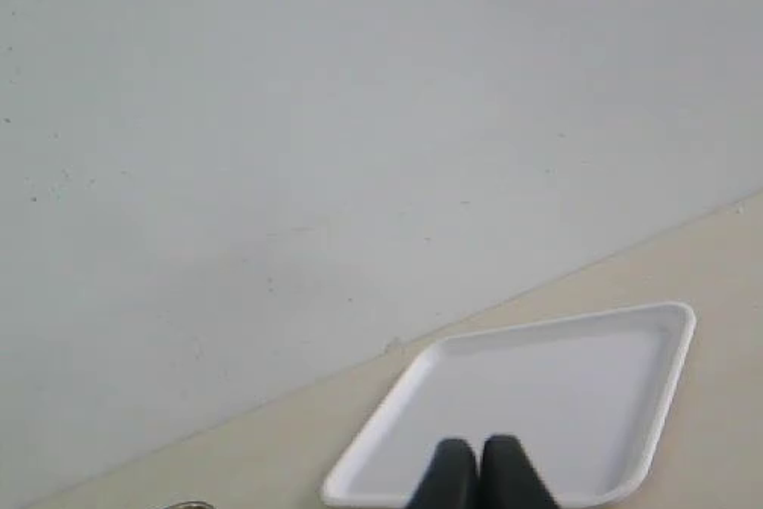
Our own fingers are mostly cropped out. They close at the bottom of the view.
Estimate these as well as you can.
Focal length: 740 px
- How long is a straight line from the fingertips to the tray at x=530, y=399?
- 0.426 meters.
